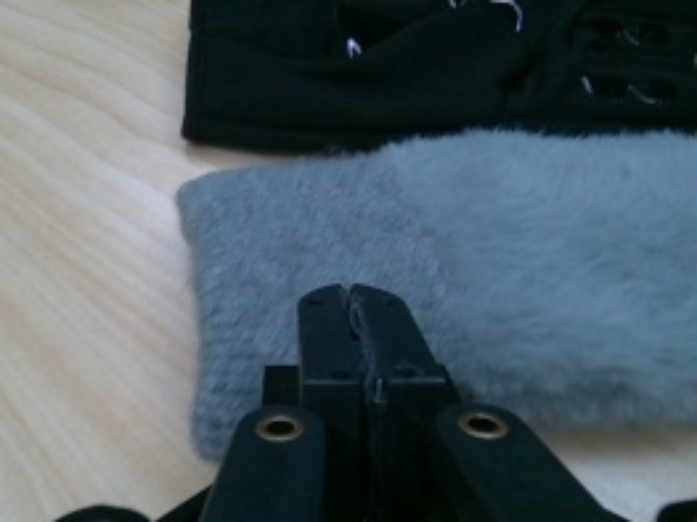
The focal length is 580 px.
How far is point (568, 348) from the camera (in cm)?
12.5
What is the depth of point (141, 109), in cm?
21.4
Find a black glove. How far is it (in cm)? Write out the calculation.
Location: (454, 54)
Endpoints: (189, 63), (695, 63)
Apparent span = 695 − 189 = 506 px
Actual span ≈ 18.5 cm
Depth = focal length × actual span / apparent span = 580 × 18.5 / 506 = 21.2 cm
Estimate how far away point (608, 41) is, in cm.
21.4
